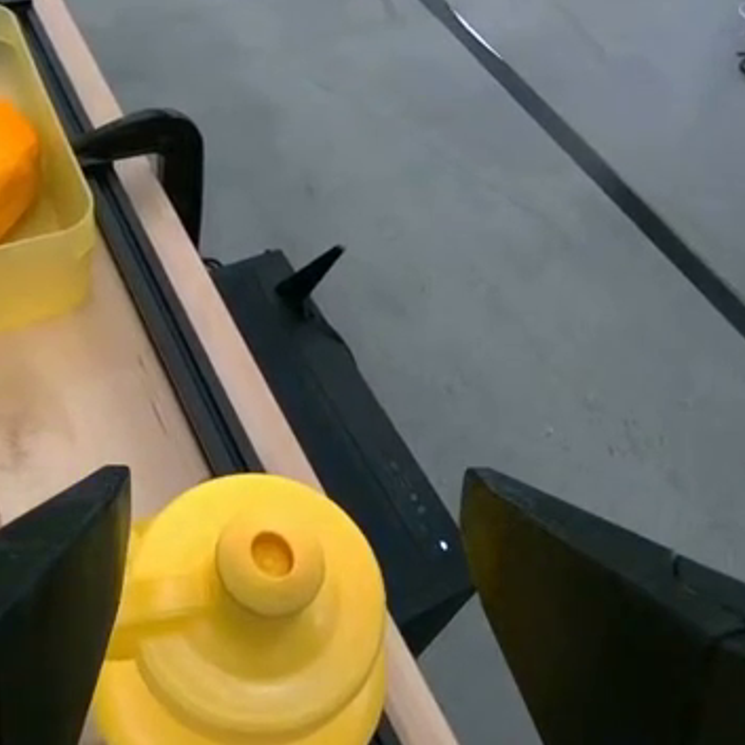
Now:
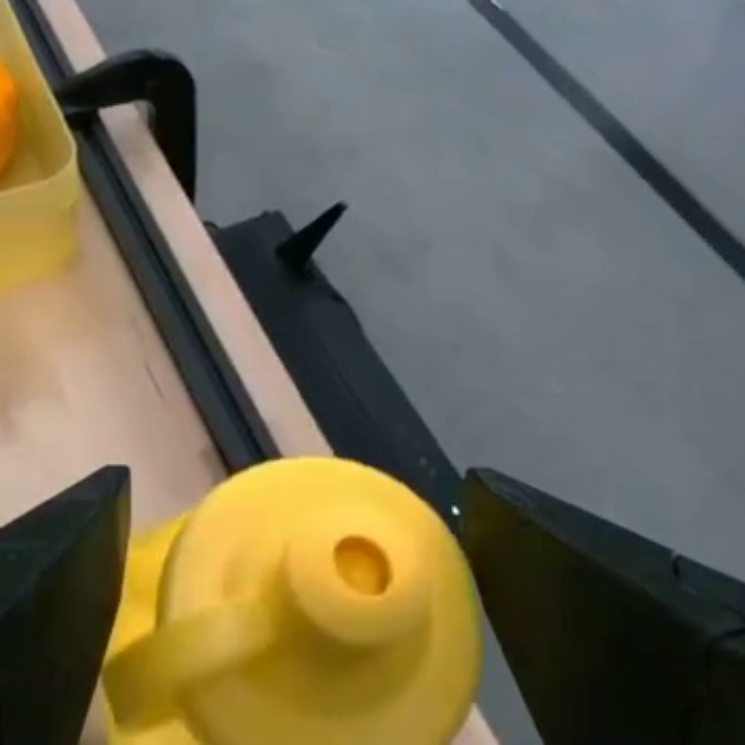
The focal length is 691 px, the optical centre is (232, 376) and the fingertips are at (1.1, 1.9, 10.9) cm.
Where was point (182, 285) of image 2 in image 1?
[186, 327]
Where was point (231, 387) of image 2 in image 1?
[228, 422]
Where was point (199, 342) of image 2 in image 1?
[200, 381]
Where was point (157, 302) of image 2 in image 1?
[162, 342]
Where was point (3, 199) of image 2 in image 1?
[24, 246]
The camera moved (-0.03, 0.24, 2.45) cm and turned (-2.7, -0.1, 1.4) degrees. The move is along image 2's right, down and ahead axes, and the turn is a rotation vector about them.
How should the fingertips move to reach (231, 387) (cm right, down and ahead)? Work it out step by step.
Match in image 1: (228, 422)
Lens distortion: small
With the camera's turn undone = (228, 422) rotated by (2.7, 0.1, -1.4) degrees = (230, 389)
Shift in y = 389 - 387 = 2 px, too small to triangulate
Estimated depth ≈ 29.4 cm
Right of the camera = (x - centre x) · depth / focal length = (231 - 232) · 29.4 / 691 = 0.0 cm
Down from the camera = (y - centre y) · depth / focal length = (387 - 376) · 29.4 / 691 = 0.5 cm
Offset = (right, down, depth) - fingertips = (0.0, 0.5, 29.4) - (1.1, 1.9, 10.9) = (-1.1, -1.4, 18.5) cm
Is that point where the fingertips would close? no
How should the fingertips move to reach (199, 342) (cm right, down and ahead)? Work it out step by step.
Match in image 1: (200, 381)
Lens distortion: small
With the camera's turn undone = (200, 381) rotated by (2.7, 0.1, -1.4) degrees = (201, 349)
Shift in y = 349 - 342 = 7 px, too small to triangulate
Estimated depth ≈ 31.0 cm
Right of the camera = (x - centre x) · depth / focal length = (199 - 232) · 31.0 / 691 = -1.5 cm
Down from the camera = (y - centre y) · depth / focal length = (342 - 376) · 31.0 / 691 = -1.5 cm
Offset = (right, down, depth) - fingertips = (-1.5, -1.5, 31.0) - (1.1, 1.9, 10.9) = (-2.6, -3.4, 20.1) cm
Is that point where the fingertips would close? no
